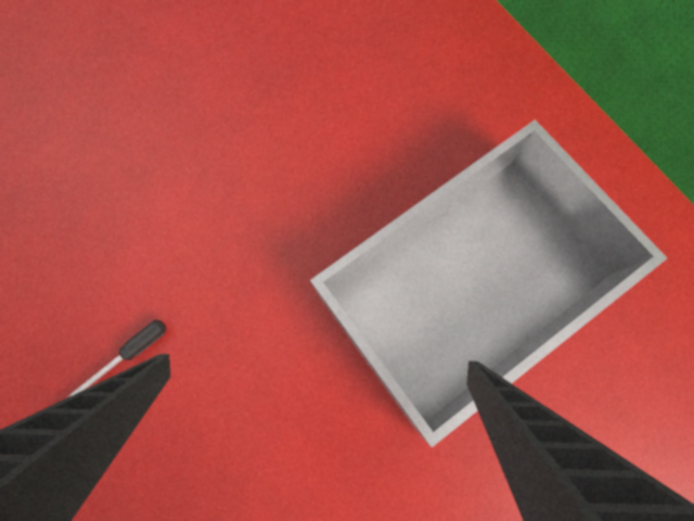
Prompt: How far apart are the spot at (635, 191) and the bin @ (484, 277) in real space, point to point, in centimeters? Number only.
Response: 18.8

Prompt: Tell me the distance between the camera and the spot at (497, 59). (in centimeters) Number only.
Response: 52.2

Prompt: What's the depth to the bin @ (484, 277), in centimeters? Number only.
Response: 45.6

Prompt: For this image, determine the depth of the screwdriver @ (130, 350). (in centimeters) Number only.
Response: 43.6

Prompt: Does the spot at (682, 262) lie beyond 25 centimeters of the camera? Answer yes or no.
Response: Yes

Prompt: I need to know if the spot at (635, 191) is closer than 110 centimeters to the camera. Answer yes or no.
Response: Yes

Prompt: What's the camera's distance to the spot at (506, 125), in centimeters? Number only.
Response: 50.0

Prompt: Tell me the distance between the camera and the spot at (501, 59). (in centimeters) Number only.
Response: 52.1

